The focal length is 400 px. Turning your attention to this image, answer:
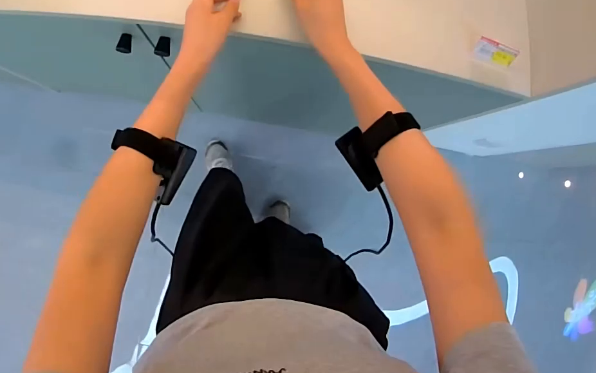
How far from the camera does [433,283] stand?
0.327 meters

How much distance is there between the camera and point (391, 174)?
394 millimetres

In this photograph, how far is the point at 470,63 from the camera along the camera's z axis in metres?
0.513

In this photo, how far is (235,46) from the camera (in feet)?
3.181

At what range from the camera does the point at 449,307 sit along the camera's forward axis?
0.301 m

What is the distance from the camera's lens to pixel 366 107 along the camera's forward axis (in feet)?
1.344

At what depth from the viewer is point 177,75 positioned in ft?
1.232
